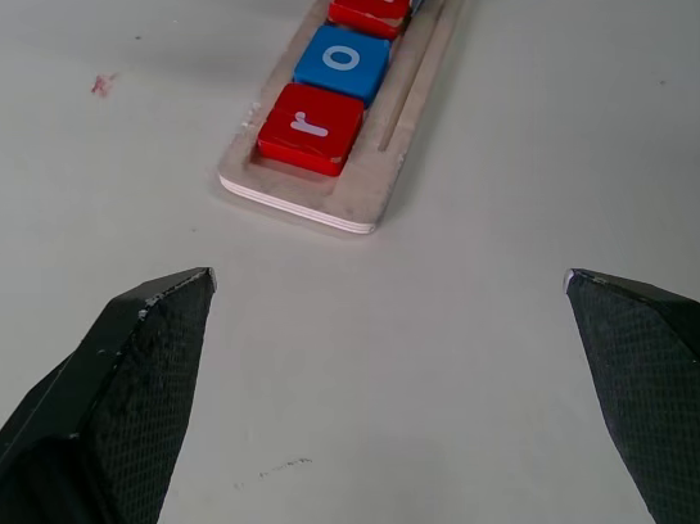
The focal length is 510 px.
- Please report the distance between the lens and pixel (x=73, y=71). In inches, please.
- It's roughly 7.9 in from the lens.
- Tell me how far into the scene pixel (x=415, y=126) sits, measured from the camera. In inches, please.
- 7.7 in.
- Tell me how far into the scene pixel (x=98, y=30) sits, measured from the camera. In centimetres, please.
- 21.3 cm, roughly.
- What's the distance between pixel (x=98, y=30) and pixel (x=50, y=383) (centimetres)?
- Roughly 20.2 cm.
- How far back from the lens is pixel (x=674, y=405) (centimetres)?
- 7.2 cm, roughly.
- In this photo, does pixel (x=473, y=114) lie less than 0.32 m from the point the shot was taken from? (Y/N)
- Y.
